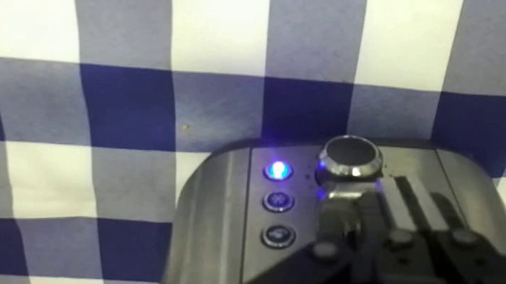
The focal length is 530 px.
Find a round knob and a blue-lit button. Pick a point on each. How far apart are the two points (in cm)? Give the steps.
Round knob: at (351, 155), depth ≈ 20.3 cm
Blue-lit button: at (278, 170), depth ≈ 21.5 cm
Offset in the image plane ≈ 2.9 cm
Depth offset = 21.5 - 20.3 = 1.2 cm
Straight-line distance = sqrt(offset in the image plane^2 + depth offset^2) = sqrt(2.9^2 + 1.2^2) = 3.1 cm
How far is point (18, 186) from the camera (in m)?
0.266
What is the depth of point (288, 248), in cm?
18.2
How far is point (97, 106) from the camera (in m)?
0.244
